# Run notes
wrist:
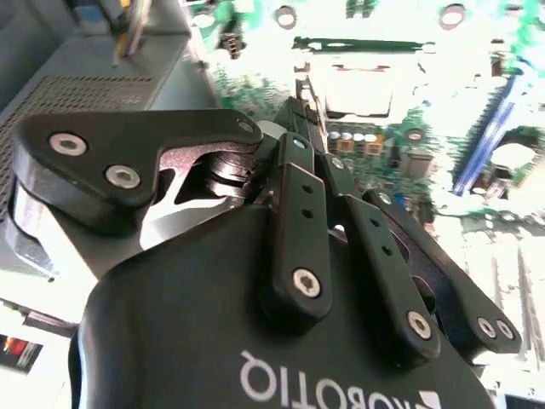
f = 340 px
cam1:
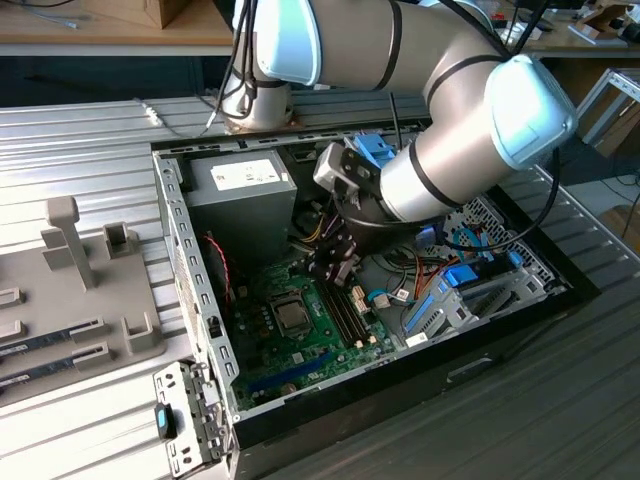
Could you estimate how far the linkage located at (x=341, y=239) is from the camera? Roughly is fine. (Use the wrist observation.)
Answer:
0.10 meters.
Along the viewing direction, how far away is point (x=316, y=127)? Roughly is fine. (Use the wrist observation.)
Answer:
0.15 meters.
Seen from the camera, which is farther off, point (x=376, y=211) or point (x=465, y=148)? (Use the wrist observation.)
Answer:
Point (x=465, y=148).
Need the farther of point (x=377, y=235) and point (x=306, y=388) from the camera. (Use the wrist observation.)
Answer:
Point (x=377, y=235).
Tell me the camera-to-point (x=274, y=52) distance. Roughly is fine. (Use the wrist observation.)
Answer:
0.18 meters.
